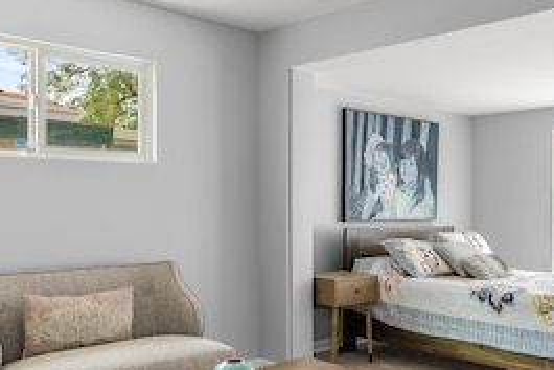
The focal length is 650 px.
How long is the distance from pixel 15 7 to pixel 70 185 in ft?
3.35

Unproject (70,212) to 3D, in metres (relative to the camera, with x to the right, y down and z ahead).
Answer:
(-1.19, 0.16, 3.94)

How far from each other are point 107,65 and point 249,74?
40.8 inches

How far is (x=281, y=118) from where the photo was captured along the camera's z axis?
460 centimetres

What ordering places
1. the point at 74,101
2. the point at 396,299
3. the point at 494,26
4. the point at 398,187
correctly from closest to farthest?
the point at 494,26
the point at 74,101
the point at 396,299
the point at 398,187

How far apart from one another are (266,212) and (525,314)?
6.34ft

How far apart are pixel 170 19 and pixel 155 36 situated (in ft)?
0.55

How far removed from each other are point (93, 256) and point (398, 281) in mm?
2282

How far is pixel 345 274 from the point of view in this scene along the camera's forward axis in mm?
4922

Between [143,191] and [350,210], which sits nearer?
[143,191]

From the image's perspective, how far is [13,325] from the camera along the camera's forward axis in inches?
139

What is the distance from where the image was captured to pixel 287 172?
4526 mm

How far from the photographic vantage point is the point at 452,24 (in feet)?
11.4

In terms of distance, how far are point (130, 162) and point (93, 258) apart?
2.09ft

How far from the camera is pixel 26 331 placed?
3.45m

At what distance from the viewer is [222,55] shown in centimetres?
463

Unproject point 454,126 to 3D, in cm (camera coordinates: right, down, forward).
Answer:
(195, -64, 684)

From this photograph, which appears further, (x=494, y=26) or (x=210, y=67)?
(x=210, y=67)

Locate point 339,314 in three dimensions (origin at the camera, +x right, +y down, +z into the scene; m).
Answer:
(0.52, 1.04, 5.16)

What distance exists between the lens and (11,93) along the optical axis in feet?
12.6

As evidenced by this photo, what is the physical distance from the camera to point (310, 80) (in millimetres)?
4661

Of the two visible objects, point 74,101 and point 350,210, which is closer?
point 74,101

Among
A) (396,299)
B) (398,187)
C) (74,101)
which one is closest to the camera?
(74,101)
